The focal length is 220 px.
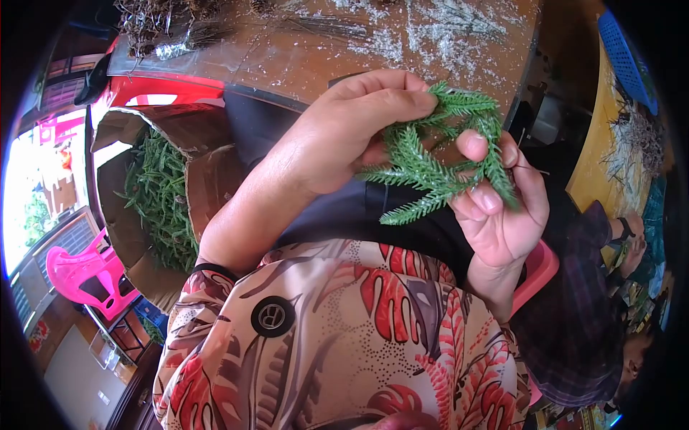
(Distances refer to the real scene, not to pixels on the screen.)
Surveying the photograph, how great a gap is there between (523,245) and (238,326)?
0.240m

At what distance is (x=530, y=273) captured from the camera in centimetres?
37.0

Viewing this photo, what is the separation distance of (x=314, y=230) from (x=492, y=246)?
8.81 inches

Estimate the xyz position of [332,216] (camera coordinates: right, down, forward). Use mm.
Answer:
(-12, -6, 298)

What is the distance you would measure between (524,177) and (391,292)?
0.496 ft

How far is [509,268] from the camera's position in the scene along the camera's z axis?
0.533 ft

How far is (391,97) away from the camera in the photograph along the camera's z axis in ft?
0.347

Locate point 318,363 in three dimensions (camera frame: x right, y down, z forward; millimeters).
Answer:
(-17, 110, 144)

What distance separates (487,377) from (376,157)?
23.2cm

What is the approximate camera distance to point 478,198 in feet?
0.387

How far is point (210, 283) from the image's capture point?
203 millimetres

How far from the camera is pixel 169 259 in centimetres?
68.5

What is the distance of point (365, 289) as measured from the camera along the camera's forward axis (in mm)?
196

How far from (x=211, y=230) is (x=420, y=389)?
26.5 cm

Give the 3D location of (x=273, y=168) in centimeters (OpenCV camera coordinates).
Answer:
(-4.6, -3.6, 14.4)

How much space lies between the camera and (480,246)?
158 millimetres

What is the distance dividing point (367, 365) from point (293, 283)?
0.099m

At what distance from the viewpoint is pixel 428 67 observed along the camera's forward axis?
0.584ft
